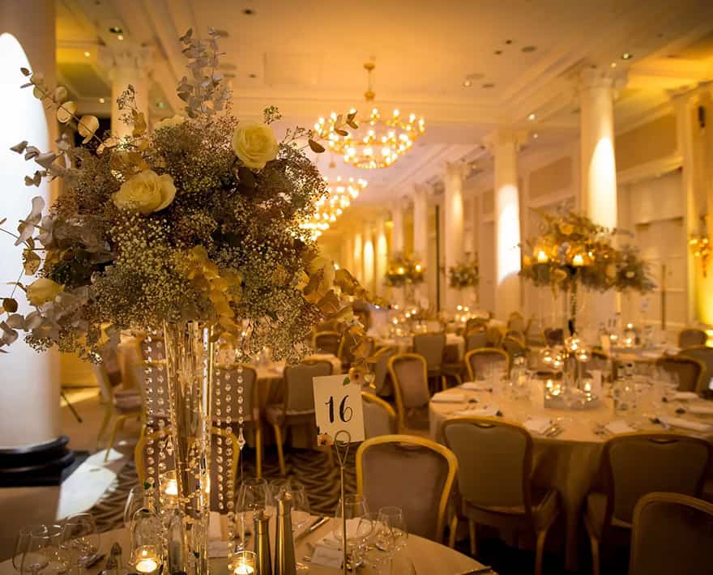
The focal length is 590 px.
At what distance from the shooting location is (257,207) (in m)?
1.39

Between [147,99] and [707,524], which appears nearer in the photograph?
[707,524]

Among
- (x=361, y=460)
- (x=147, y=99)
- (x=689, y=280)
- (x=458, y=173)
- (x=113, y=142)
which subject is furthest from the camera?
(x=458, y=173)

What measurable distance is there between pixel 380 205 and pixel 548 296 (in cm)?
1069

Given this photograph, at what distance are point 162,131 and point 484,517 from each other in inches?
104

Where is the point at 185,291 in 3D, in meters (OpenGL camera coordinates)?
(-0.37, -0.01, -1.26)

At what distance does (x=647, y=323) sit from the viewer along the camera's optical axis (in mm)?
10672

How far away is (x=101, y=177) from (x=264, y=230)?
380 mm

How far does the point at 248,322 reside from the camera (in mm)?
1468

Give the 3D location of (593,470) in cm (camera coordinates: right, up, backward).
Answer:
(130, -100, -323)

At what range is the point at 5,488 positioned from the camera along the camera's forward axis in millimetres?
4227

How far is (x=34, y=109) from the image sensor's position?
14.2 ft

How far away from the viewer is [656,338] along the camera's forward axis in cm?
939

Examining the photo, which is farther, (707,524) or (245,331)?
(707,524)

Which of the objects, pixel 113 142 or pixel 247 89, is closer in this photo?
pixel 113 142

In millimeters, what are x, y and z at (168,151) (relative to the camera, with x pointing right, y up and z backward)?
(-434, 313, -1359)

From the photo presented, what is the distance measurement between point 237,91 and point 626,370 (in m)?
7.54

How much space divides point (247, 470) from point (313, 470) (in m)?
0.58

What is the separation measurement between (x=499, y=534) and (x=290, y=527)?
2509mm

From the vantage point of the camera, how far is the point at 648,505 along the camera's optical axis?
1.90 m

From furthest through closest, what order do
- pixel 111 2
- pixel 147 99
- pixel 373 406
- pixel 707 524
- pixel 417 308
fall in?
pixel 417 308, pixel 147 99, pixel 111 2, pixel 373 406, pixel 707 524

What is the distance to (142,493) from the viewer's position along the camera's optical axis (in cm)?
177

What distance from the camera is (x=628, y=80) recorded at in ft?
27.0
